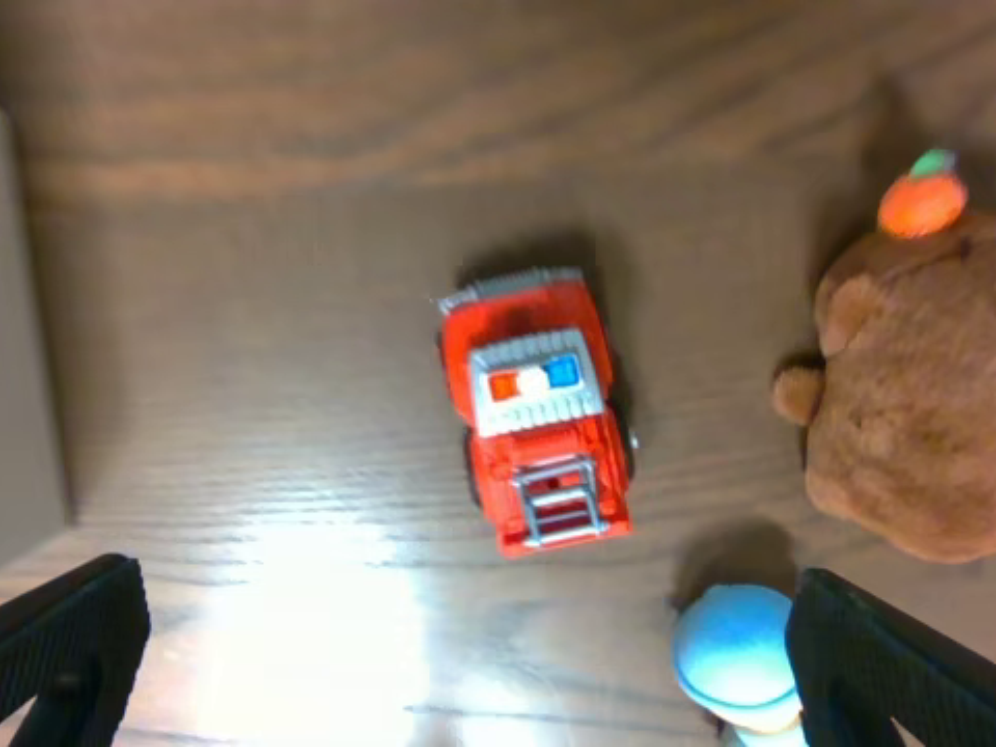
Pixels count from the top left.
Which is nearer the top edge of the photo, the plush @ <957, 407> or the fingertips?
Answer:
The plush @ <957, 407>.
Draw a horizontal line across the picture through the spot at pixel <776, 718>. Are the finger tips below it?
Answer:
No.
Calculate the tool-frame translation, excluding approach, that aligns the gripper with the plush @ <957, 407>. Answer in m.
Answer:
0.147 m to the right, then 0.021 m down.
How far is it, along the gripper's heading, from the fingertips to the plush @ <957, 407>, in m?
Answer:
0.104 m.
